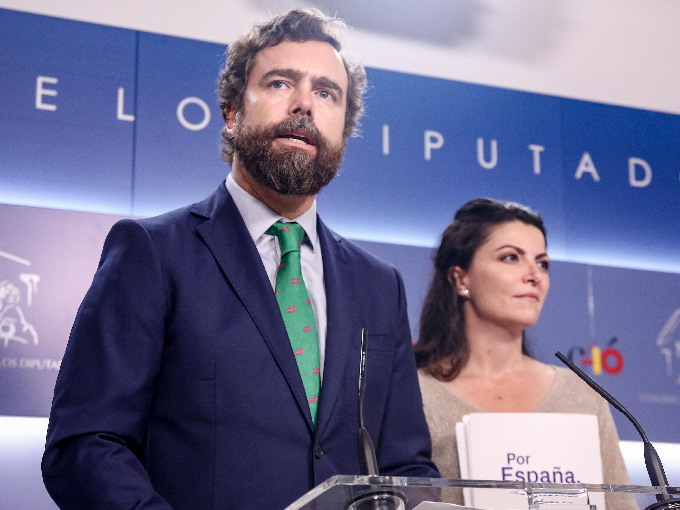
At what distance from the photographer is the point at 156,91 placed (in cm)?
305

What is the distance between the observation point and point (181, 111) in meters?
3.06

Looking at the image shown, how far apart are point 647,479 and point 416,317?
1.21 m

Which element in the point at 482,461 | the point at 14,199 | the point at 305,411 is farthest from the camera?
the point at 14,199

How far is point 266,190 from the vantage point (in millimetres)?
2052

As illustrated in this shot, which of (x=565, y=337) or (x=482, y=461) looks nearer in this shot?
(x=482, y=461)

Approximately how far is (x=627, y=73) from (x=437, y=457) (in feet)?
7.30

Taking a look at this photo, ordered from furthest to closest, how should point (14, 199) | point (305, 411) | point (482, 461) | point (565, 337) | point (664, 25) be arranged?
point (664, 25)
point (565, 337)
point (14, 199)
point (482, 461)
point (305, 411)

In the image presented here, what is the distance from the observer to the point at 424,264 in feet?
10.5

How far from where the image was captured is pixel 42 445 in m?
2.67

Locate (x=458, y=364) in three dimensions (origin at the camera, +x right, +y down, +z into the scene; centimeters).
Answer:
(43, 39, 298)

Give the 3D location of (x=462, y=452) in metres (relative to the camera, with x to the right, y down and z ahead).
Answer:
(0.36, 0.57, 2.42)

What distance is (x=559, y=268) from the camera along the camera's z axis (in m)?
3.38

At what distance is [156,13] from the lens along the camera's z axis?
3198 mm

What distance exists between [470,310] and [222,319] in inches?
59.4

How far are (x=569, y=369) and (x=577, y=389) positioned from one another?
0.56ft

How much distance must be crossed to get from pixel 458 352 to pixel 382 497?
79.5 inches

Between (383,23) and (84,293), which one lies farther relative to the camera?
(383,23)

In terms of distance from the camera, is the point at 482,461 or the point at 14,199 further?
the point at 14,199

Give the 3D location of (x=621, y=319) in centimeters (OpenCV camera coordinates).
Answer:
(116, 26, 342)

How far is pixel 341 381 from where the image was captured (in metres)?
1.81

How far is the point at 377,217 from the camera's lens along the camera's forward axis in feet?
10.6

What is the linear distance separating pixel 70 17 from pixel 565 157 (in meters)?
2.08
